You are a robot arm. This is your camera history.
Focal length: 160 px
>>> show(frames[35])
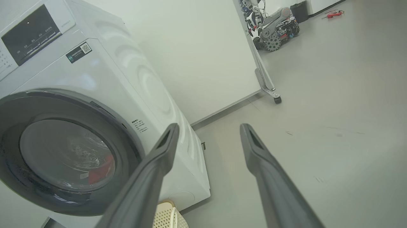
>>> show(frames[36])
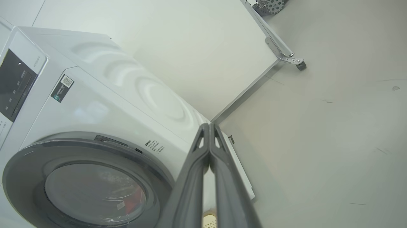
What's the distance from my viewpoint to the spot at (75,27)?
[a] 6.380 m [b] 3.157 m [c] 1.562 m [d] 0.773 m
d
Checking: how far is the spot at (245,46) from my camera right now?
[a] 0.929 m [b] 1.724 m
a
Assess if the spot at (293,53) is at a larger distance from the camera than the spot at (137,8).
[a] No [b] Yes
b
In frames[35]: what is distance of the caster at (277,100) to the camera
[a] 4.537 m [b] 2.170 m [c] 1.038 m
c
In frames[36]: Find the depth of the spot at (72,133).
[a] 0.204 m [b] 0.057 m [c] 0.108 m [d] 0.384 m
d
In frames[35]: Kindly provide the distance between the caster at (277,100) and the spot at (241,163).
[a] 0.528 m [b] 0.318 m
a
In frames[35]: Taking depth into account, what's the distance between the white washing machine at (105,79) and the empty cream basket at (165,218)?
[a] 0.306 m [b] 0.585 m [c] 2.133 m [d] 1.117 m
b
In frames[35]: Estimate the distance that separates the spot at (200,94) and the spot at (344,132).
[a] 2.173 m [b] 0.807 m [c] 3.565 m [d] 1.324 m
b
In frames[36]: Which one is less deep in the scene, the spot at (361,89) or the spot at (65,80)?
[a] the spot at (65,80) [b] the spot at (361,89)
a
